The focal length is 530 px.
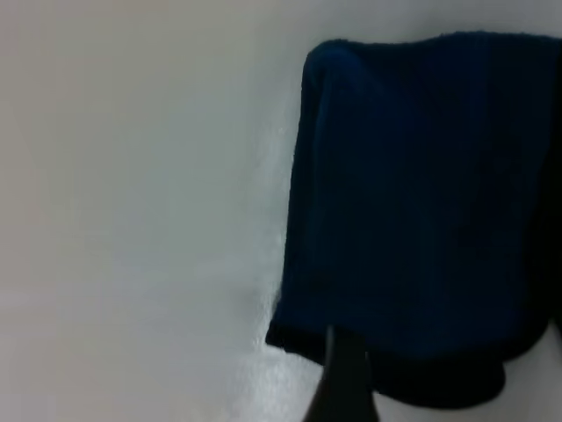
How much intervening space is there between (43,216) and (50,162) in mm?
24

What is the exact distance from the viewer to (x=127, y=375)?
0.236m

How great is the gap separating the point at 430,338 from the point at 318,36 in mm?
125

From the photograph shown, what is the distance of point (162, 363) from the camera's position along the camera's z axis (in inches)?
9.25

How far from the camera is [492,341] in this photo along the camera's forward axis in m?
0.201

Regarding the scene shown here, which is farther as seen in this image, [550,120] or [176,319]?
[176,319]

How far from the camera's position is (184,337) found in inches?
9.17

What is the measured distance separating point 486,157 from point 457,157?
0.011 m

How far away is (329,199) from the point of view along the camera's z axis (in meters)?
0.201

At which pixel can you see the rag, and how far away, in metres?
(421,194), 0.199 metres

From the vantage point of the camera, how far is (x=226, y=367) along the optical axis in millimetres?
234

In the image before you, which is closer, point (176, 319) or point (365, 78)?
point (365, 78)

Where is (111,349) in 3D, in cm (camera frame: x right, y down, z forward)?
(-7.2, 5.9, 23.5)

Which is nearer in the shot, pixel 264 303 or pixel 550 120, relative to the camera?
pixel 550 120

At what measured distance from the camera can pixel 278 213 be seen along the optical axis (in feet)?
0.736

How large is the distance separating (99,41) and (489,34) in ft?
0.500

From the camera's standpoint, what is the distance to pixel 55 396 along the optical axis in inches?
9.43

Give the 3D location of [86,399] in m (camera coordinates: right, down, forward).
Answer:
(-0.084, 0.082, 0.239)
